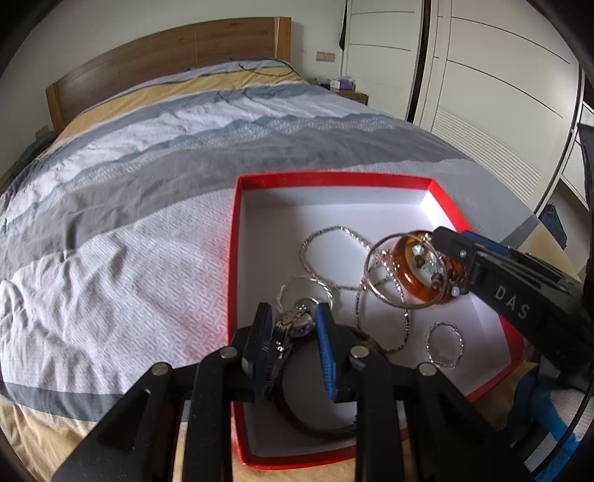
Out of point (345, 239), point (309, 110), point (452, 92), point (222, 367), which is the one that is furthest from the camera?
point (452, 92)

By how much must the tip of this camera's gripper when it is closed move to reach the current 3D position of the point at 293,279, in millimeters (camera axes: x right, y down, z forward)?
(0, -13, 39)

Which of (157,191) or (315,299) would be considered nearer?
(315,299)

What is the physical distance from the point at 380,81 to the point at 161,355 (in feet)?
5.750

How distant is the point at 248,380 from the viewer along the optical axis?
2.67 inches

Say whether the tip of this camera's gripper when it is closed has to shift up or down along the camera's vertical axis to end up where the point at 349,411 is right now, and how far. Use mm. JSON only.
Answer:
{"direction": "down", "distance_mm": 64}

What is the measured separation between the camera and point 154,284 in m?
0.160

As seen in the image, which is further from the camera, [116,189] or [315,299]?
[116,189]

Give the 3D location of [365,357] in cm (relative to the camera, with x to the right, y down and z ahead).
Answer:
(2.6, 3.9, 7.3)

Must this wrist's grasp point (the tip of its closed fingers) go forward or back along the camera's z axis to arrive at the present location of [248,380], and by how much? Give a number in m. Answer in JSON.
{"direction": "back", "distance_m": 0.063}

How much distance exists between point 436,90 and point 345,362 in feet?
4.653

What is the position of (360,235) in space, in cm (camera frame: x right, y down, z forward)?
(6.0, -1.2, 19.9)

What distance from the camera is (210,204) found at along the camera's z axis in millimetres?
220

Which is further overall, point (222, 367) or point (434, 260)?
point (434, 260)

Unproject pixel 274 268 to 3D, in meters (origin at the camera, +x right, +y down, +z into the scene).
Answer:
(-0.015, 0.014, 0.175)

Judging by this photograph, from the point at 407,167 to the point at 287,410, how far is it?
1.053 feet

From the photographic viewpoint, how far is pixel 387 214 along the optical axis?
21.7 centimetres

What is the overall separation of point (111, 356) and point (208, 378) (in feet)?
0.423

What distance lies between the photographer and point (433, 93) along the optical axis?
0.866m

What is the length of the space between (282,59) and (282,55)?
1.45 inches

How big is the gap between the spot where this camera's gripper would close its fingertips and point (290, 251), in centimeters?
6.5

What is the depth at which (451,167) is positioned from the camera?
12.13 inches

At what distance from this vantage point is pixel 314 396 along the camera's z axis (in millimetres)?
117

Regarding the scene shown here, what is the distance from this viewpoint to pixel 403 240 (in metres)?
0.185

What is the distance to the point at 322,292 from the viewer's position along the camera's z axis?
16.4 centimetres

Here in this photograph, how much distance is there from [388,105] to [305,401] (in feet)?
5.410

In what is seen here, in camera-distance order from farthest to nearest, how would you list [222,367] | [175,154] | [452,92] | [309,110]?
[452,92] → [309,110] → [175,154] → [222,367]
